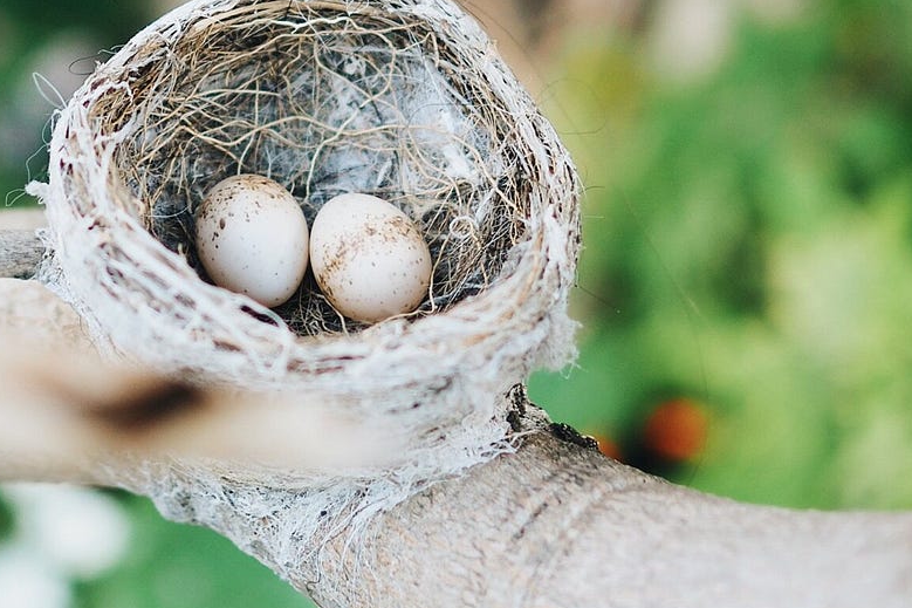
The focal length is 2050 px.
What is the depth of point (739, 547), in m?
0.18
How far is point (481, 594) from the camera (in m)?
0.19
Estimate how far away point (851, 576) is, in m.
0.18
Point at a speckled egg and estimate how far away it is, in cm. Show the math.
Position in the image: (253, 239)
Opposite edges: (224, 179), (282, 302)
Size in pixels = √((282 − 224)² + (302 − 179)²) = 136 px
Actual size ≈ 1.7 cm
Distance from the camera = focal length × actual size ÷ size in pixels = 2050 × 1.7 ÷ 136 = 25.6 cm
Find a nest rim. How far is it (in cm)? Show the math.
Position in the image: (258, 334)
Opposite edges: (48, 193), (576, 234)
Size in pixels = √((576 − 48)² + (234 − 193)²) = 530 px
Actual size ≈ 5.6 cm
Distance from the camera = focal length × actual size ÷ size in pixels = 2050 × 5.6 ÷ 530 = 21.7 cm
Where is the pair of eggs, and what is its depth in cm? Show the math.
Position in the image: (335, 247)
Opposite edges: (197, 223), (433, 275)
Size in pixels = √((433 − 197)² + (275 − 223)²) = 242 px
Actual size ≈ 3.1 cm
Distance from the camera = focal length × actual size ÷ size in pixels = 2050 × 3.1 ÷ 242 = 26.3 cm
